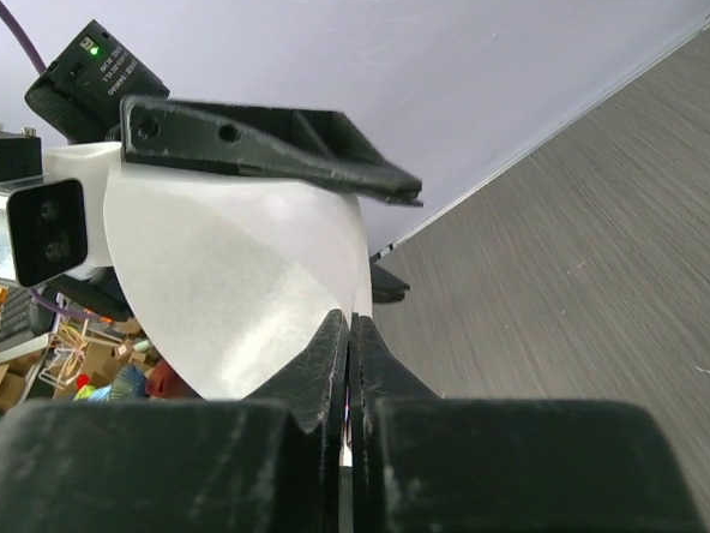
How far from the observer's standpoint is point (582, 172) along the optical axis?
25.60 inches

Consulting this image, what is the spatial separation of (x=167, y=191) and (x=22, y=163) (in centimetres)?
6.7

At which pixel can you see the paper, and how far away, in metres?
(236, 288), 0.174 metres

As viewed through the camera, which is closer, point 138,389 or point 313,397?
point 313,397

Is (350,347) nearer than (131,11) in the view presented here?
Yes

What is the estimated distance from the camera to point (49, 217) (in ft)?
0.650

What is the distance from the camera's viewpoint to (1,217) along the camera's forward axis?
7.04 inches

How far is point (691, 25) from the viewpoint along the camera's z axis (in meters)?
0.683

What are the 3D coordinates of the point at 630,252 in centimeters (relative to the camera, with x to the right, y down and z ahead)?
(32.0, -1.6, 54.1)

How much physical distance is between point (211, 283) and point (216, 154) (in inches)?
2.26

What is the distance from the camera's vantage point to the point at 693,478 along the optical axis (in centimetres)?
39.6

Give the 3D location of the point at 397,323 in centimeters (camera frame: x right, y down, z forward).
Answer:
(6.7, 9.0, 74.1)

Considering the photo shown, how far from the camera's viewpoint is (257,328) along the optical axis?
172mm

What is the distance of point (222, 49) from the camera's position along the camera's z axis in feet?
2.194

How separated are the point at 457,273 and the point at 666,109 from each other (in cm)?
35.1

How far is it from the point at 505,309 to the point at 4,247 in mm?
553

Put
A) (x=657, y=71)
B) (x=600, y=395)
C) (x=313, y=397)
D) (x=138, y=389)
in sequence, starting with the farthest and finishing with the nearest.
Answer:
1. (x=138, y=389)
2. (x=657, y=71)
3. (x=600, y=395)
4. (x=313, y=397)

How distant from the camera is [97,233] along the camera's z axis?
22.4 centimetres
